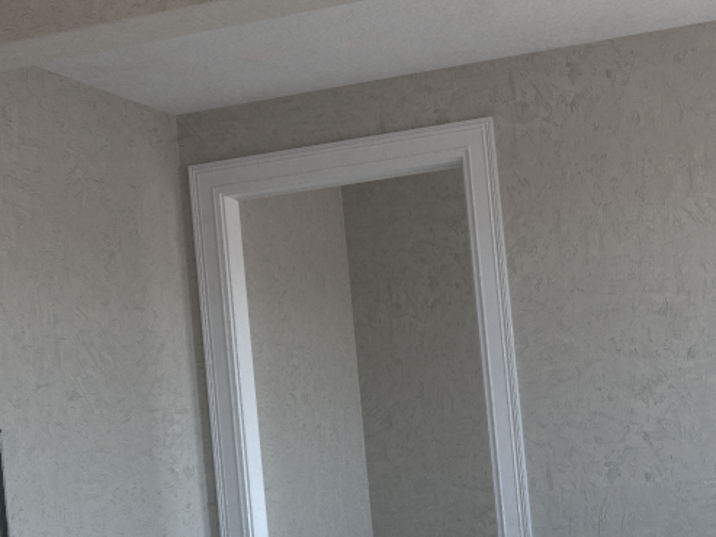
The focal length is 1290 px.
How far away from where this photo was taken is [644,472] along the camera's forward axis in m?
6.84

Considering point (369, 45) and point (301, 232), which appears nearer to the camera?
point (369, 45)

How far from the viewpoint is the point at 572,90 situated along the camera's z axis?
23.5ft

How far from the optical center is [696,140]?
6.87 m

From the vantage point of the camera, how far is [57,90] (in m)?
7.17

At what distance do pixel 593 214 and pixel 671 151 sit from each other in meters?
0.55

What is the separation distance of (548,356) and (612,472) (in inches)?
29.2

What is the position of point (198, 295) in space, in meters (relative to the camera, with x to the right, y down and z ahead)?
(-0.96, 0.17, 8.05)

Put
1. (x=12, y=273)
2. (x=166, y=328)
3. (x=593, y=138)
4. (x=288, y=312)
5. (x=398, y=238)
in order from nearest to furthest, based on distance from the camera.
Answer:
(x=12, y=273)
(x=593, y=138)
(x=166, y=328)
(x=288, y=312)
(x=398, y=238)

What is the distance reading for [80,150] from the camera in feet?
23.9

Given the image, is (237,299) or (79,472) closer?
(79,472)

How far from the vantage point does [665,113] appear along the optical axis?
6.95 m

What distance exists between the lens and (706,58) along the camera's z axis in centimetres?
688

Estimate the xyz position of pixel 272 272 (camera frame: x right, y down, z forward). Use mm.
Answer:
(-580, 31, 9083)

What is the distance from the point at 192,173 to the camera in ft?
26.6

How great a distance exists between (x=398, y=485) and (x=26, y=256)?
4123mm

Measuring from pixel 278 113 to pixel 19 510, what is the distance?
9.28ft

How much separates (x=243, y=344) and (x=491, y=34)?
2453 mm

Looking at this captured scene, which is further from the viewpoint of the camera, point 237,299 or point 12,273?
point 237,299

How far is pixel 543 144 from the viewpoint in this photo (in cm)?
722

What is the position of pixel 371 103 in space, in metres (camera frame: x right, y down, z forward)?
(0.09, -0.96, 7.67)

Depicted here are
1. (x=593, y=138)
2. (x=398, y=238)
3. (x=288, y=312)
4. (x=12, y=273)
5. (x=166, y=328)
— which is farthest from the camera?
(x=398, y=238)

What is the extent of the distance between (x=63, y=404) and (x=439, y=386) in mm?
3718
